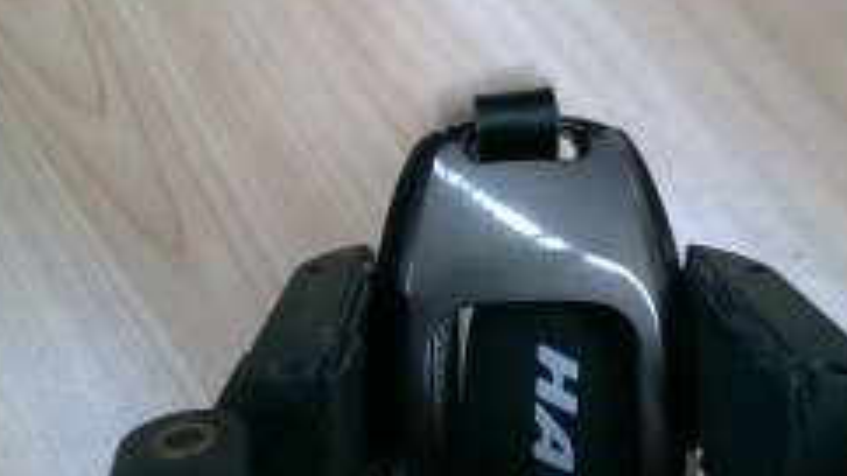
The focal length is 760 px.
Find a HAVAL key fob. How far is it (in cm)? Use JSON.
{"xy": [530, 369], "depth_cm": 8.2}
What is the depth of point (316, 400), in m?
0.07
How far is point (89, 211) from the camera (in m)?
0.17
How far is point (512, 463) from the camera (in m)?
0.08
